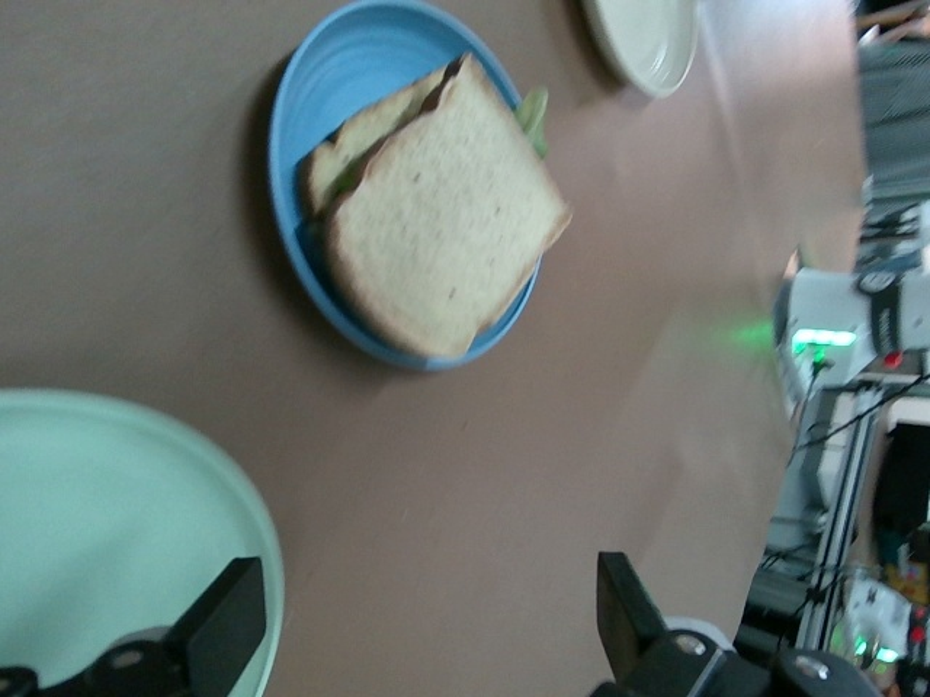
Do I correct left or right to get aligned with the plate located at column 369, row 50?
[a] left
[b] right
[a]
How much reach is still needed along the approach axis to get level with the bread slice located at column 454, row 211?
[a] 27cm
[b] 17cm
[b]
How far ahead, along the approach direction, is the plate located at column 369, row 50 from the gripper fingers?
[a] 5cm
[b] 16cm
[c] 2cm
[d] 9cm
[b]
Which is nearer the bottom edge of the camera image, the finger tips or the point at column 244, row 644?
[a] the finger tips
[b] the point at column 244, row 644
[b]
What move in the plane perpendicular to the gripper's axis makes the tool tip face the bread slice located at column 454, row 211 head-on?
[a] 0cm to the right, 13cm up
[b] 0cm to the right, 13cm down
[a]
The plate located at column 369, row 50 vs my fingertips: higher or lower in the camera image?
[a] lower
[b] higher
[b]
